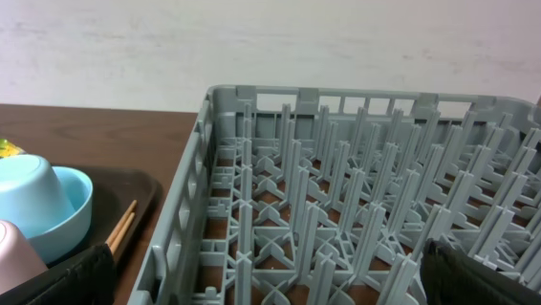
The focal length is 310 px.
- the point at (494, 227) distance from lens: 311 millimeters
- larger camera distance the point at (73, 158) or the point at (44, 24): The point at (44, 24)
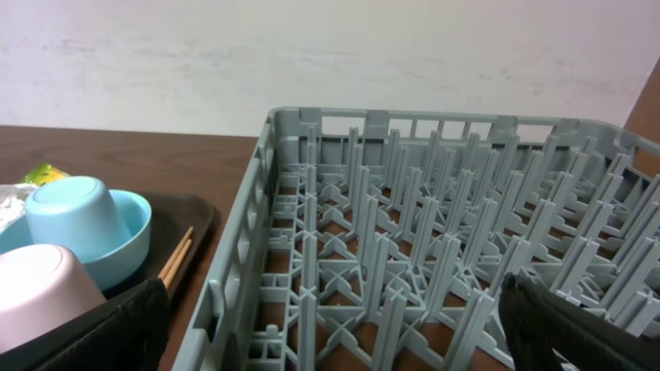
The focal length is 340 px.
- the point at (58, 295) distance from lens: 199 millimeters
- larger camera distance the point at (463, 155) or the point at (86, 326): The point at (463, 155)
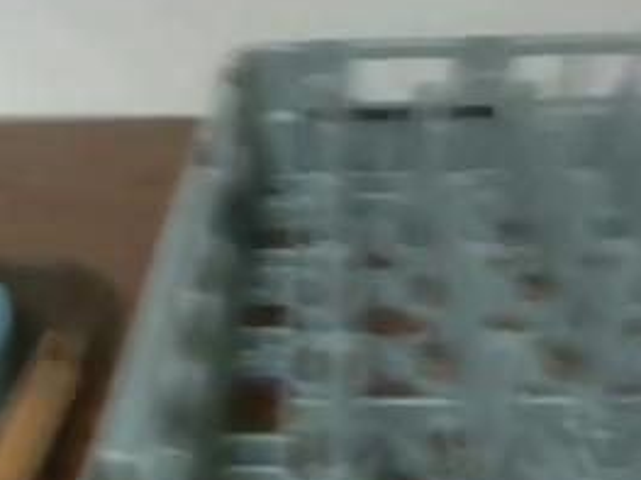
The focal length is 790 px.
- the point at (269, 57) distance from lens: 458 millimeters
- larger camera distance the point at (566, 278) or the point at (388, 84): The point at (388, 84)
